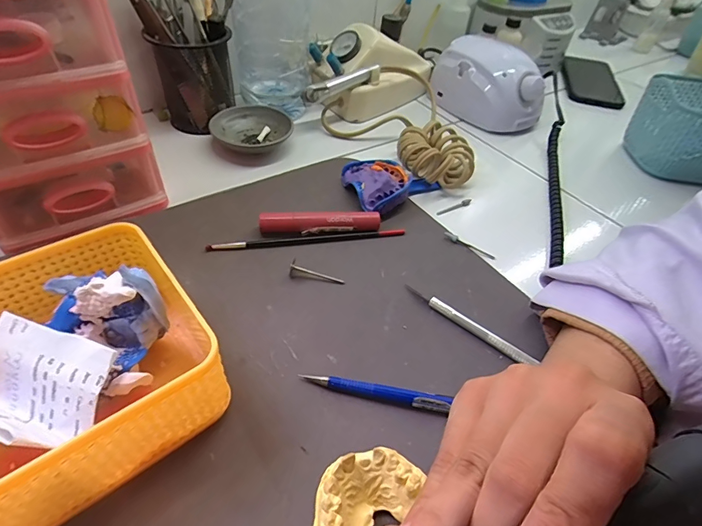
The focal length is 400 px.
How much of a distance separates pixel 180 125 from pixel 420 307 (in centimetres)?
35.5

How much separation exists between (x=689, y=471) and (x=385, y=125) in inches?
16.76

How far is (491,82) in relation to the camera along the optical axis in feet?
1.643

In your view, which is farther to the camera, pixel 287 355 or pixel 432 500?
pixel 287 355

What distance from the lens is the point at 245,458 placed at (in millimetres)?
228

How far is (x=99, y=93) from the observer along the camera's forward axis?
29.1 cm

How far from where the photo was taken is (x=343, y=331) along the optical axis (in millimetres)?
292

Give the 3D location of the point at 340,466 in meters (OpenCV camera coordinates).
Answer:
(-0.006, 0.105, 0.207)

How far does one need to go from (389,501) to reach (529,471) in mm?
111

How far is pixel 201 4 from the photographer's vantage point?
403 mm

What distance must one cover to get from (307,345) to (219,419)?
73 millimetres

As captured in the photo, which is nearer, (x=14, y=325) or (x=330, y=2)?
(x=14, y=325)

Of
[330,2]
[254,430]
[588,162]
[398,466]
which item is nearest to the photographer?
[398,466]

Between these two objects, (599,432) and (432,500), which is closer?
(599,432)

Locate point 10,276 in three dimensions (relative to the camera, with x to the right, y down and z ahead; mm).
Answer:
(-200, 8, 235)

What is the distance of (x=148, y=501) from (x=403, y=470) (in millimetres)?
134

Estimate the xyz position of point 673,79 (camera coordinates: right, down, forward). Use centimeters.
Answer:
(37.9, -21.6, 47.1)

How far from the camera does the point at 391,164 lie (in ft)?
1.355

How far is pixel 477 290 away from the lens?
12.99 inches

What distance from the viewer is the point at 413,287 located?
1.060ft

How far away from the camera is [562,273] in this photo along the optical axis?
0.954ft

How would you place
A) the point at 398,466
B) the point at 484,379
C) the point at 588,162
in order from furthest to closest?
the point at 588,162
the point at 398,466
the point at 484,379

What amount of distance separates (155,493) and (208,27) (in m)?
0.428
